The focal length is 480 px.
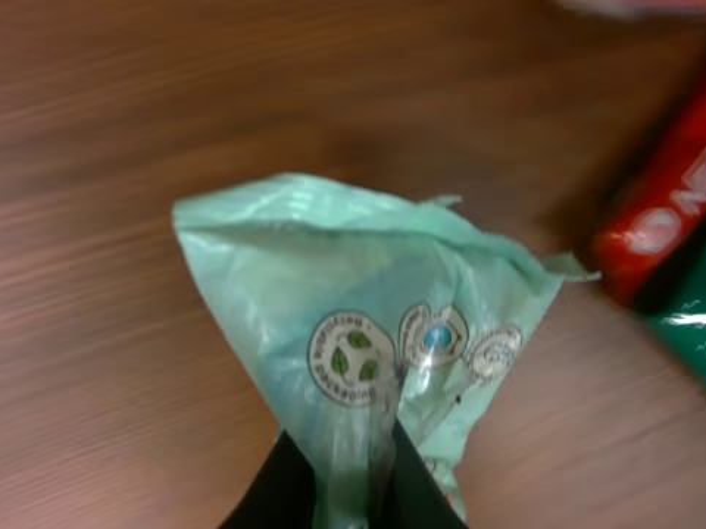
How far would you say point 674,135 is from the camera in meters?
0.151

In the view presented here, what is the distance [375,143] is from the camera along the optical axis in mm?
130

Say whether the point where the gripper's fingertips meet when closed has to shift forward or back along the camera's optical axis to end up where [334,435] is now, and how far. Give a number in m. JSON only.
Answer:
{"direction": "back", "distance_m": 0.025}

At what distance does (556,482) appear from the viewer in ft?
0.587

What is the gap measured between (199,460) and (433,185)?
4.11 inches

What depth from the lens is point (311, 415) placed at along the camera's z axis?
0.230 feet

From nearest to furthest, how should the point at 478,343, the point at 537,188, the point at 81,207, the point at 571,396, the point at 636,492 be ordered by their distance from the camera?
the point at 478,343 → the point at 81,207 → the point at 537,188 → the point at 571,396 → the point at 636,492

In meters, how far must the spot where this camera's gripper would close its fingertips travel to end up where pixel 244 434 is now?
0.056

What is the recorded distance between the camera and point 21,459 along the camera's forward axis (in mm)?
124

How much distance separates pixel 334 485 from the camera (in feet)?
0.228

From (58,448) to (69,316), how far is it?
0.123 ft

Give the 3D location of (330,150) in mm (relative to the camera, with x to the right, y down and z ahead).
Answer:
(-6, -30, 127)

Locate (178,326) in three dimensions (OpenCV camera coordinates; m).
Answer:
(-0.047, 0.017, 0.127)

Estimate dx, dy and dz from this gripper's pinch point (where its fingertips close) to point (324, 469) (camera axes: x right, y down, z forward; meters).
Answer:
(-0.003, -0.005, -0.026)

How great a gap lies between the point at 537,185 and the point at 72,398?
0.145 meters

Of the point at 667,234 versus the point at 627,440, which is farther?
the point at 627,440

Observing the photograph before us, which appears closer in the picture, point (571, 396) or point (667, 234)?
point (667, 234)

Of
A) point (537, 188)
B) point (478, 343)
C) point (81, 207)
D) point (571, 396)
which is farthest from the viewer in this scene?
point (571, 396)

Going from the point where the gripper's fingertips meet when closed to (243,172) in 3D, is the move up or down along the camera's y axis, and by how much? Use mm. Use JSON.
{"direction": "up", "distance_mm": 58}

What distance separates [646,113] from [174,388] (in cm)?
16.6

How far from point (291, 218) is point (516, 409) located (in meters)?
0.119

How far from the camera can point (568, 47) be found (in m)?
0.139

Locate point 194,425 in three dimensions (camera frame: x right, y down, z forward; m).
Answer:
(-0.045, 0.046, 0.135)

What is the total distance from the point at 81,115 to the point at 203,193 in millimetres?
32

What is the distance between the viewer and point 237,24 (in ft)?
0.374

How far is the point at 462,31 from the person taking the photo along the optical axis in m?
0.129

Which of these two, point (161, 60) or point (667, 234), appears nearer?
point (161, 60)
